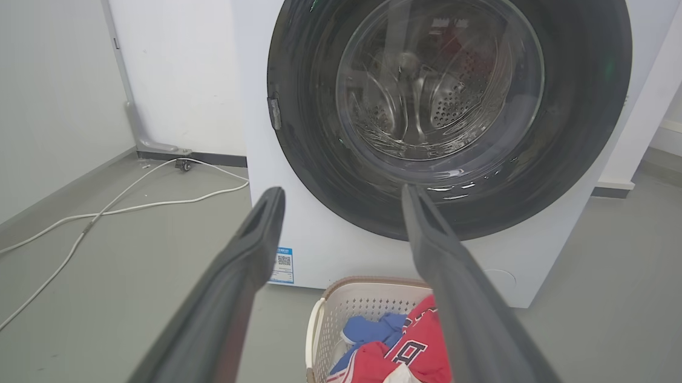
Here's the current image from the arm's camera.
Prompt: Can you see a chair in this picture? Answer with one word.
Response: No

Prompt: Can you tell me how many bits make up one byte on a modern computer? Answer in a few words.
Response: Eight bits

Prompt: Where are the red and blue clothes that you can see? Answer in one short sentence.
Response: The red and blue clothes are in the basket.

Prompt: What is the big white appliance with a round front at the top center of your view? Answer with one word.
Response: Washer

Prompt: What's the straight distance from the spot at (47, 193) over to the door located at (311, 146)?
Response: Approximately 94.5 cm.

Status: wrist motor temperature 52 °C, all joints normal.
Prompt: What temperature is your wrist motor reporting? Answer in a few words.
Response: 52 °C

